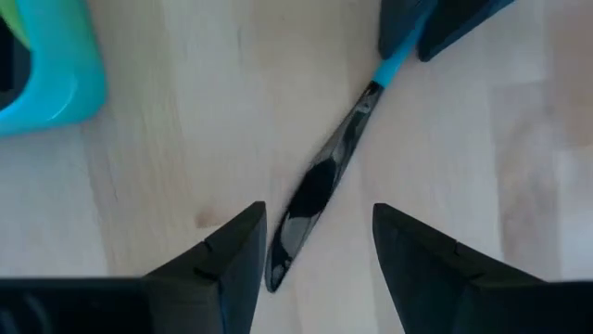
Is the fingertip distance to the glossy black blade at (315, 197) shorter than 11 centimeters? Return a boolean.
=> true
